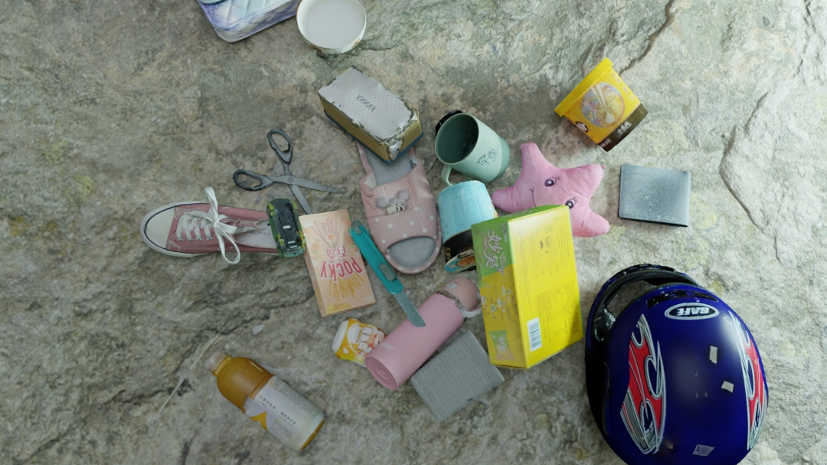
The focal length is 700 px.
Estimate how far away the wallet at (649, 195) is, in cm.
117.0
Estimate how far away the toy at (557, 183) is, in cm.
112.2
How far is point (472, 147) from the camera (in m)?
1.065
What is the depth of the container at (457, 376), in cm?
104.1
